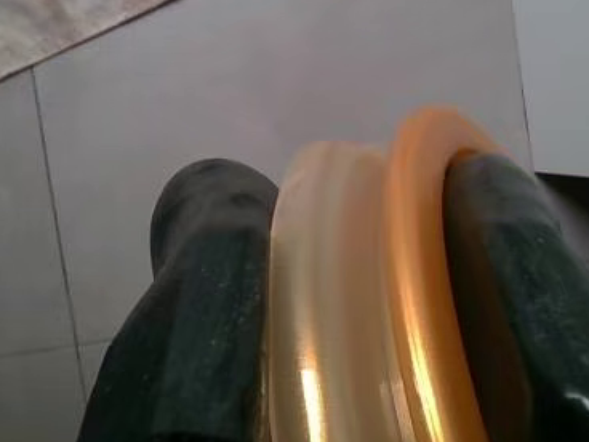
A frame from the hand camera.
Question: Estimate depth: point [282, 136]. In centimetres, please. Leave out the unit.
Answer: 65.9

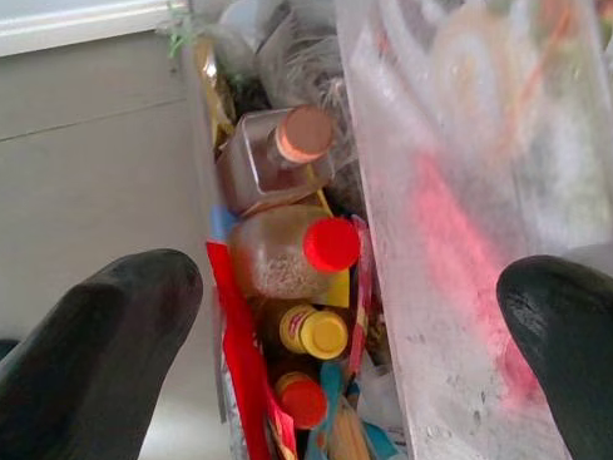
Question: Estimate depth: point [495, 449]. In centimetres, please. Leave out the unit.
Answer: 13.0

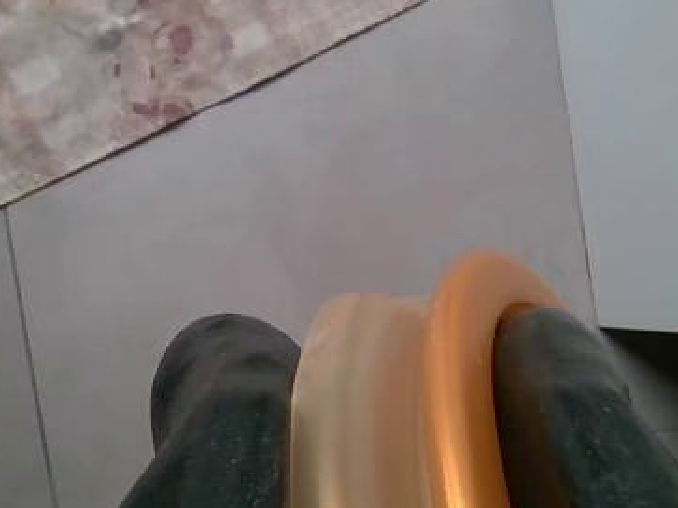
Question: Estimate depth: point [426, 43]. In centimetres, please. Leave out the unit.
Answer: 67.6

